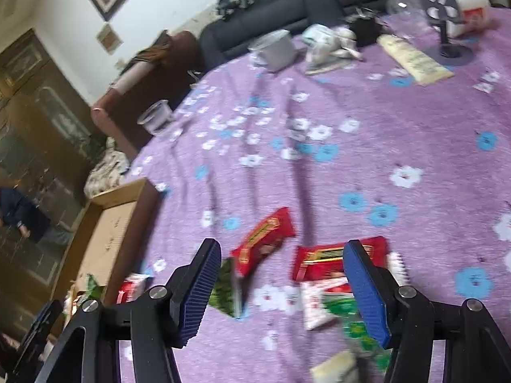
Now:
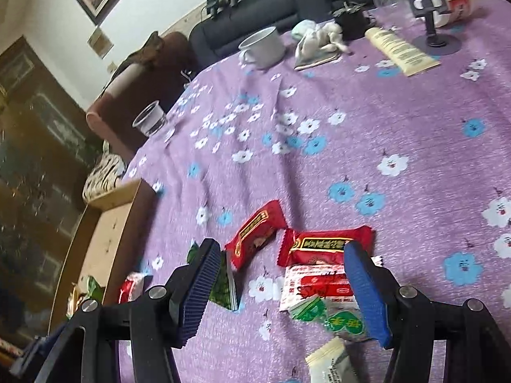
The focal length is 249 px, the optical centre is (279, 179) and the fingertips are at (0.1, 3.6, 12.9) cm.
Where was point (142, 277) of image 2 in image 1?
[143, 279]
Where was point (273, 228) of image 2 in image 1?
[282, 235]
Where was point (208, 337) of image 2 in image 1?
[209, 344]
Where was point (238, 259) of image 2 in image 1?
[246, 266]
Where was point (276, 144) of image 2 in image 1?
[287, 149]
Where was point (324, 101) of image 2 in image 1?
[337, 108]
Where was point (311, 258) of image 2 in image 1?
[320, 268]
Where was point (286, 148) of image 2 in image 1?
[296, 154]
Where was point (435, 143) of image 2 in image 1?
[448, 155]
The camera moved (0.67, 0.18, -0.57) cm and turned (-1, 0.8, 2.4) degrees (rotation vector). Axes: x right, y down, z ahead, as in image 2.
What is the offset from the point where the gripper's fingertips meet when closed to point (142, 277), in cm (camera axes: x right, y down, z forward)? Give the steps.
In image 1: (143, 279)
Lens distortion: too large to triangulate
Depth by eye: about 24.7 cm
Right of the camera: about -16.4 cm
Down from the camera: about 11.8 cm
Offset = (right, down, depth) - fingertips = (-16.4, 11.8, 24.7) - (0.1, 3.6, 12.9) = (-16.5, 8.2, 11.8) cm
Would the fingertips close on that exact spot? no
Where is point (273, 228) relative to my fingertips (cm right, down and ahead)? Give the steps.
In image 1: (282, 235)
Lens distortion: small
Without the rotation = (282, 235) rotated by (1, -0.8, -2.4) degrees = (281, 230)
Shift in x = 281 - 273 = 8 px, too small to triangulate
Depth by eye: about 21.1 cm
Right of the camera = (x - centre x) * depth / focal length = (273 - 279) * 21.1 / 249 = -0.5 cm
Down from the camera = (y - centre y) * depth / focal length = (228 - 179) * 21.1 / 249 = 4.2 cm
Offset = (right, down, depth) - fingertips = (-0.5, 4.2, 21.1) - (0.1, 3.6, 12.9) = (-0.6, 0.6, 8.2) cm
Would the fingertips close on that exact spot? no
